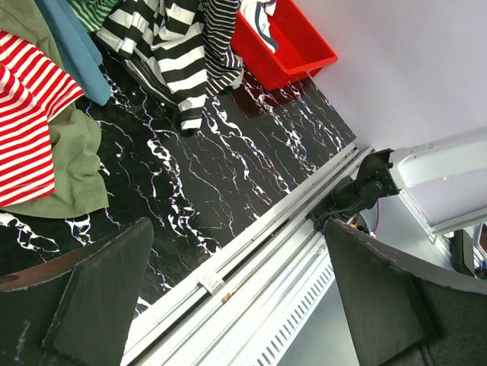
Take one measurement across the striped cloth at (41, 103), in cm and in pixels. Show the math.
True size ≈ 16.5 cm
Edges: (41, 52), (41, 196)
Size in pixels = 196 − 52 = 144 px
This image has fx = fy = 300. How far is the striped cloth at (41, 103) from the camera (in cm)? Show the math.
Distance from the camera = focal length × true size ÷ size in pixels = 300 × 16.5 ÷ 144 = 34.4 cm
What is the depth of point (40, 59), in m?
0.33
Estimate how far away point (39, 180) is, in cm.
30.8
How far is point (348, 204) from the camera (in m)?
0.59
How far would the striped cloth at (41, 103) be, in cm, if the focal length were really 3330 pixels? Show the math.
Distance from the camera = focal length × true size ÷ size in pixels = 3330 × 16.5 ÷ 144 = 381.6 cm
